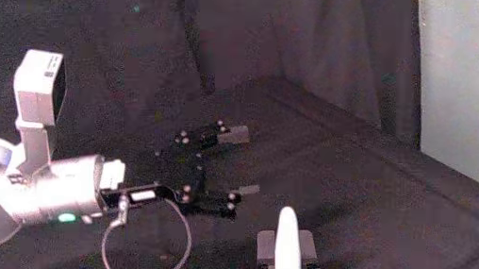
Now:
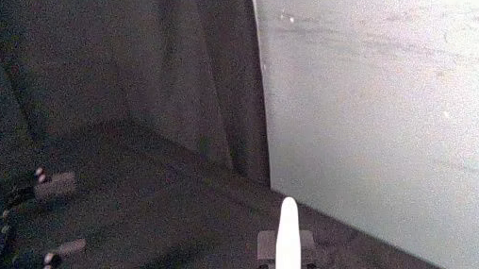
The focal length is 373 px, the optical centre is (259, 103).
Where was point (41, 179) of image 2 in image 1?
[222, 130]
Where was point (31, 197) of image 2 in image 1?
[215, 144]
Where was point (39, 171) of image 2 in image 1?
[220, 122]
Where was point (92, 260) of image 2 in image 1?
[261, 201]
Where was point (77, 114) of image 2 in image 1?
[239, 69]
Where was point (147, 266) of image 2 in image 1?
[307, 213]
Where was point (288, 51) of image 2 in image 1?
[453, 5]
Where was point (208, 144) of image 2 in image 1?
[357, 102]
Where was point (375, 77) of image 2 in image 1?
out of view
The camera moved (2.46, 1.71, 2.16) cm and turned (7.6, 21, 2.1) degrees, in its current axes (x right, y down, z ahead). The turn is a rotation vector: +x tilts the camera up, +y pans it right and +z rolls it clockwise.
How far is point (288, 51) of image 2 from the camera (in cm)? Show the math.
Same point in image 1: (453, 5)
Lens distortion: small
Corrected for the turn = (453, 5) rotated by (-7.6, -21, -2.1) degrees = (296, 60)
Parallax in y = 60 - 51 = 9 px, too small to triangulate
Estimated depth ~ 81.4 cm
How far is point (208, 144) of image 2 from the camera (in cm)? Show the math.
Same point in image 1: (357, 102)
Lens distortion: small
Corrected for the turn = (357, 102) rotated by (-7.6, -21, -2.1) degrees = (219, 151)
Parallax in x = 219 - 208 = 11 px
Pixels from centre = 219 - 259 = -40 px
Depth = (focal length * move right - pixels from centre * move ahead) / parallax = (373 * 2.46 - (-40) * 2.16) / 11 = (917.58 - (-86.4)) / 11 = 1003.98 / 11 = 91.3 cm
